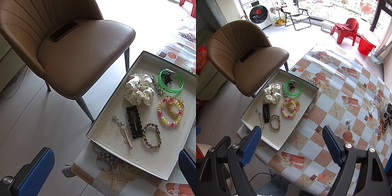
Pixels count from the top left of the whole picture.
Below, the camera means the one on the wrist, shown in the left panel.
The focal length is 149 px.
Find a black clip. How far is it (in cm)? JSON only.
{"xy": [134, 122], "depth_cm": 35.6}
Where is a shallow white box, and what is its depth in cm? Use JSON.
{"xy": [164, 170], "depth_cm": 31.7}
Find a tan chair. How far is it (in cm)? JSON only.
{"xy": [65, 42], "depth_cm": 67.2}
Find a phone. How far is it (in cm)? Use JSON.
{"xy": [64, 31], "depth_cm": 70.3}
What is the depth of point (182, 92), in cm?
39.1
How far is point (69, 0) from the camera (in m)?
0.642
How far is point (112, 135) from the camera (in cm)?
35.8
